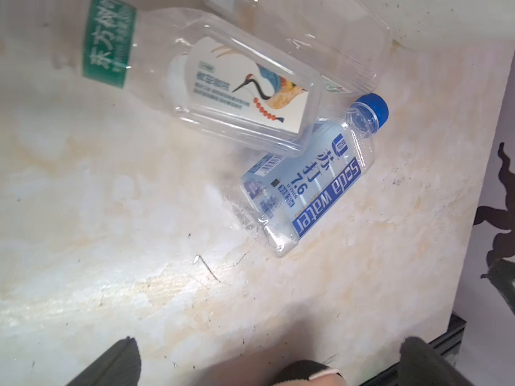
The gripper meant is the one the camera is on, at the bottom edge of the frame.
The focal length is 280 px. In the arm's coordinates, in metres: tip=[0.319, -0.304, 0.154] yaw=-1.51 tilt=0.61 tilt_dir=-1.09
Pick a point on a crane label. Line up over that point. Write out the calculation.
Crane label: at (209, 81)
Going straight down, the gripper lands at: (162, 230)
Error right in the picture ≈ 0.018 m
Error up in the picture ≈ 0.093 m
Picture right, in the arm's axes = (cos(yaw), sin(yaw)) = (cos(-1.51), sin(-1.51)) = (0.061, -0.998)
Picture up, in the arm's axes = (-sin(yaw), cos(yaw)) = (0.998, 0.061)
Move = error right × picture right + error up × picture up = 0.018 × (0.061, -0.998) + 0.093 × (0.998, 0.061) = (0.094, -0.012) m
Target = tip + move = (0.319, -0.304) + (0.094, -0.012) = (0.413, -0.316) m
Length of the move = √(0.094² + (-0.012)²) = 0.095 m
Lined up before the move (within 0.02 m)? 0.095 ≥ 0.02, so no
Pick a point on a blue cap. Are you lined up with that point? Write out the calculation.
Blue cap: at (376, 108)
Going straight down, the gripper lands at: (162, 230)
Error right in the picture ≈ 0.178 m
Error up in the picture ≈ 0.086 m
Picture right, in the arm's axes = (cos(yaw), sin(yaw)) = (cos(-1.51), sin(-1.51)) = (0.061, -0.998)
Picture up, in the arm's axes = (-sin(yaw), cos(yaw)) = (0.998, 0.061)
Move = error right × picture right + error up × picture up = 0.178 × (0.061, -0.998) + 0.086 × (0.998, 0.061) = (0.097, -0.172) m
Target = tip + move = (0.319, -0.304) + (0.097, -0.172) = (0.416, -0.476) m
Length of the move = √(0.097² + (-0.172)²) = 0.197 m
Lined up (within 0.02 m)? 0.197 ≥ 0.02, so no
